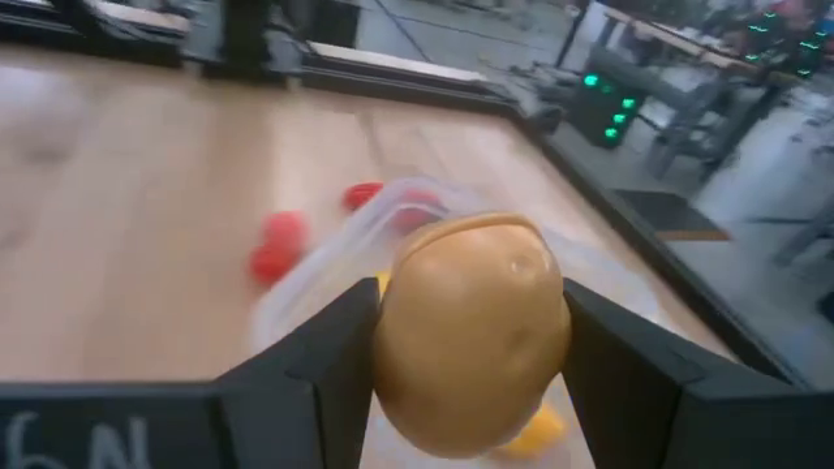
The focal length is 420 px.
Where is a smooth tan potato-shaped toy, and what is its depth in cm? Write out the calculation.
Position in the image: (473, 330)
Opposite edges: (375, 336), (568, 336)
Span in the image = 568 − 375 = 193 px
True span ≈ 4.0 cm
Depth = focal length × true span ÷ span in the image = 420 × 4.0 ÷ 193 = 8.7 cm
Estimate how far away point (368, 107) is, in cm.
52.5
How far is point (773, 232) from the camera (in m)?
2.889
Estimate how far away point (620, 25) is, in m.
3.447
